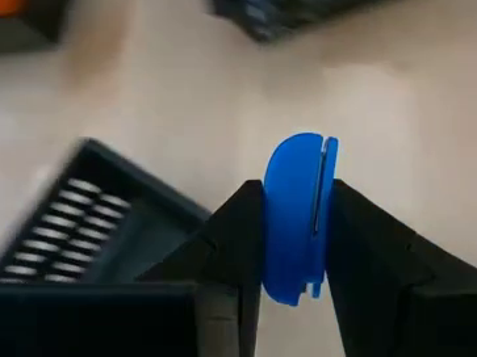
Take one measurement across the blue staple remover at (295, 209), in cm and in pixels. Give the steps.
True span ≈ 3.8 cm
Edges: (286, 303), (303, 133)
Span in pixels = sqrt((303 - 286)^2 + (303 - 133)^2) = 171 px
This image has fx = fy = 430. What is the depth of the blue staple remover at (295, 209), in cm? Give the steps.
Distance = focal length * true span / span in pixels = 430 * 3.8 / 171 = 9.6 cm
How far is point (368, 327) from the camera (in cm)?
7.0
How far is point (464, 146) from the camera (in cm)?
21.2
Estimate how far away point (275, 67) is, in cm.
26.1
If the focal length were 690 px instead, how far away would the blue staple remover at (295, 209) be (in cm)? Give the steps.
Distance = focal length * true span / span in pixels = 690 * 3.8 / 171 = 15.3 cm
